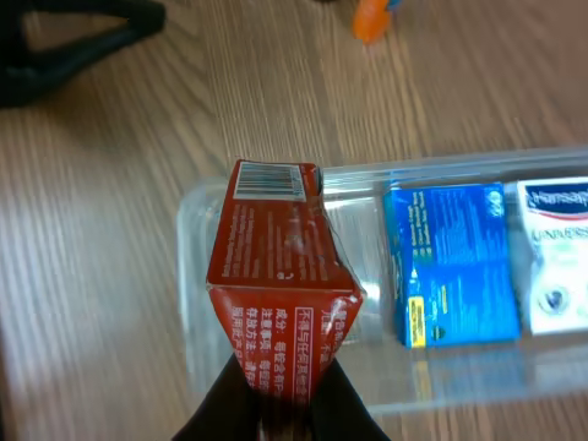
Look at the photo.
What's the distance between the white plaster box near (572, 250) and the red box near (272, 270) (m)? Round it.
0.28 meters.

What's the distance between the spot at pixel (566, 234) and the blue box near (450, 265) (m)? Round it.
0.08 meters.

What's the distance between the spot at pixel (513, 131) and the spot at pixel (227, 256) (m)? Round it.
0.33 meters.

What's the distance between the spot at pixel (147, 299) and the spot at pixel (93, 310) (m)? Round it.
0.04 meters.

What's the distance between the spot at pixel (316, 322) and the spot at pixel (413, 154) (m)? Round it.
0.28 meters.

Compared with the blue box near (450, 265), is the red box near (272, 270) closer to the camera? (Y/N)
Y.

how far away is the white plaster box near (572, 250) from the camera in this shot
In m, please. Round it.
0.28 meters.

Compute the depth of the spot at pixel (316, 322) in camera coordinates. In m, please. Round it.
0.07 meters.

